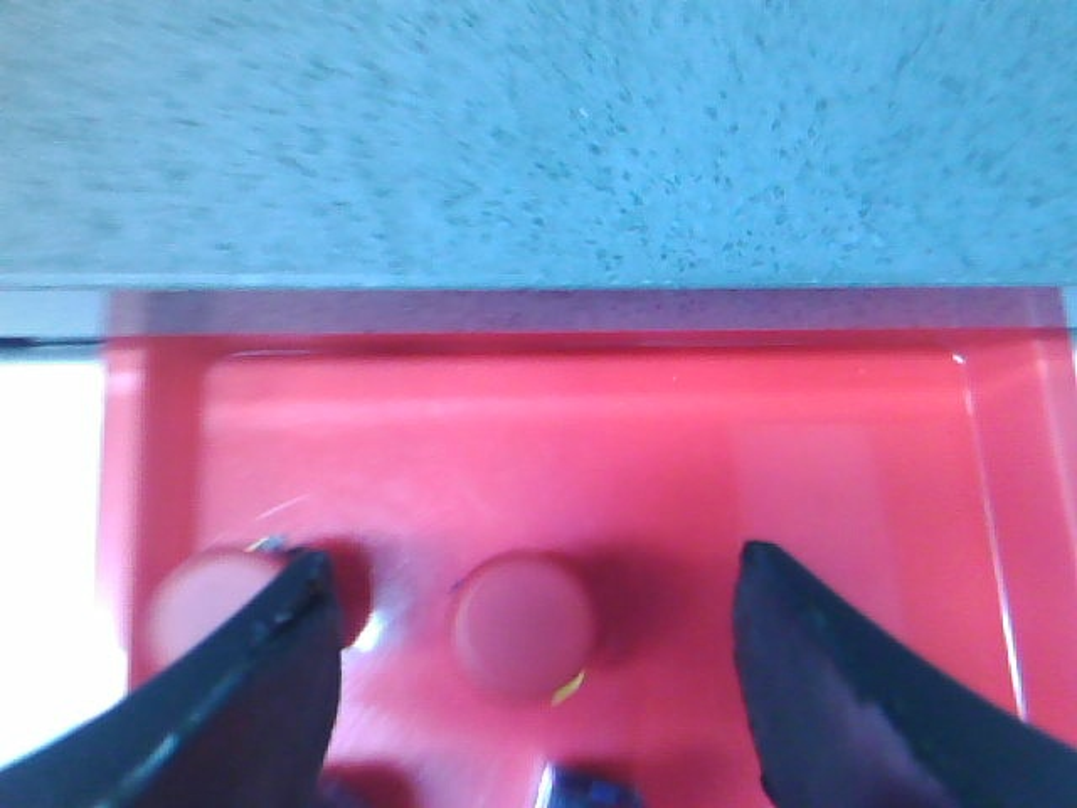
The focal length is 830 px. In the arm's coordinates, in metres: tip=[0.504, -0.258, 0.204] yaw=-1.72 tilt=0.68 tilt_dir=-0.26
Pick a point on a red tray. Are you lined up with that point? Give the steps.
Red tray: at (902, 458)
Where the gripper would land if it went straight down: (517, 633)
Offset right in the picture ≈ 0.146 m
Offset up in the picture ≈ 0.062 m
Picture right, in the arm's axes = (cos(yaw), sin(yaw)) = (cos(-1.72), sin(-1.72)) = (-0.149, -0.989)
Picture up, in the arm's axes = (-sin(yaw), cos(yaw)) = (0.989, -0.149)
Move = offset right * picture right + offset up * picture up = 0.146 * (-0.149, -0.989) + 0.062 * (0.989, -0.149) = (0.040, -0.154) m
Goal = tip + move = (0.504, -0.258) + (0.040, -0.154) = (0.544, -0.412) m
Distance to move = sqrt(0.040^2 + (-0.154)^2) = 0.159 m
Lined up (within 0.02 m)? 0.159 >= 0.02, so no
